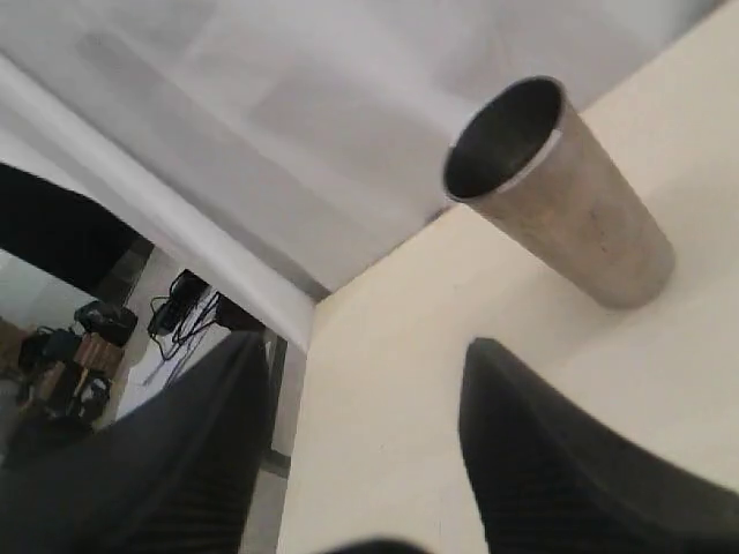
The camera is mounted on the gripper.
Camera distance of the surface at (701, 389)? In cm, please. Around 32.5 centimetres.
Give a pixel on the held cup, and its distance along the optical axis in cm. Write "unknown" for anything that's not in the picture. unknown
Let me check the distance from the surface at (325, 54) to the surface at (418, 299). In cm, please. Just about 25.4 centimetres.
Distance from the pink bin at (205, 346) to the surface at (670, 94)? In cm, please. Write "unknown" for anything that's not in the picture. unknown
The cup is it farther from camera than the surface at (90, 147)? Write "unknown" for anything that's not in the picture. Nope.
